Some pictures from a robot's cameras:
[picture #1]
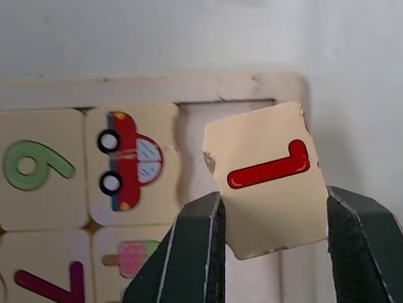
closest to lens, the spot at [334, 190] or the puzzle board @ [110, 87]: spot at [334, 190]
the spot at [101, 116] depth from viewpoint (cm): 12.5
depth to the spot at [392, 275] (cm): 6.3
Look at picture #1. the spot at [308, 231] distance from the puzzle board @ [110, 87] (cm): 7.3
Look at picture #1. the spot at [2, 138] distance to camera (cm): 12.7
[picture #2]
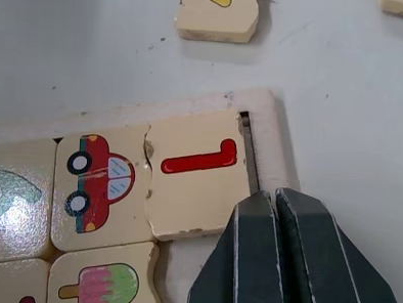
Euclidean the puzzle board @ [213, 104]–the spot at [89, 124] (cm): 3.9
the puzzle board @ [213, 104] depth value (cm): 12.5
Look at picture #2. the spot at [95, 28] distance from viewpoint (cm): 14.9
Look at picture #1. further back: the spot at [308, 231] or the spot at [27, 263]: spot at [27, 263]
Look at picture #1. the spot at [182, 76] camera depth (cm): 12.5
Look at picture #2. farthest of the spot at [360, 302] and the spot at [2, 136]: spot at [2, 136]
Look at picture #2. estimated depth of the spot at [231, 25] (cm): 13.5
